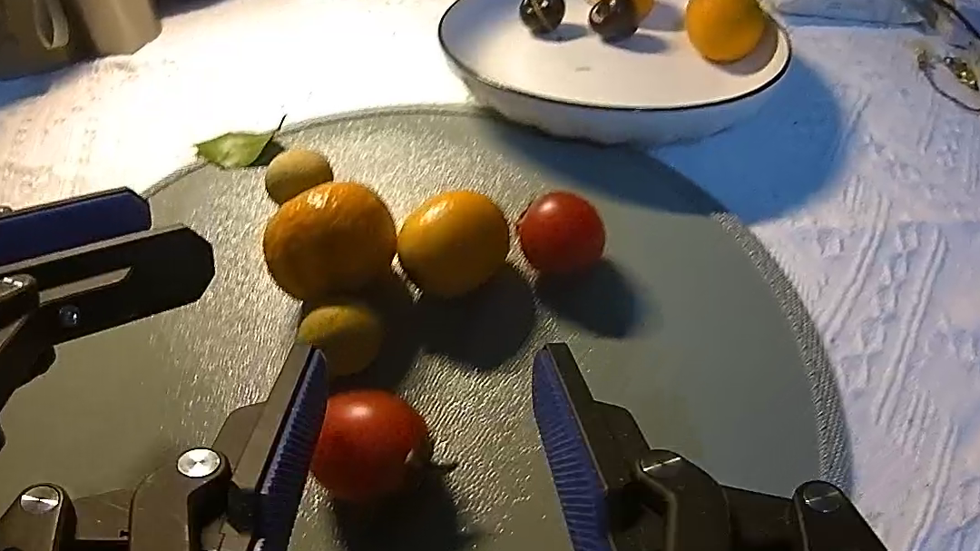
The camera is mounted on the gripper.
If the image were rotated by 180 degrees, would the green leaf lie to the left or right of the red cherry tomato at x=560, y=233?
Right
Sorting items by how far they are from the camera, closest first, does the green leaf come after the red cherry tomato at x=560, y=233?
Yes
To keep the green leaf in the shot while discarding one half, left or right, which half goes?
Right
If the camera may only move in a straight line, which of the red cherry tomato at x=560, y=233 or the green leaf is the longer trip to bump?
The green leaf
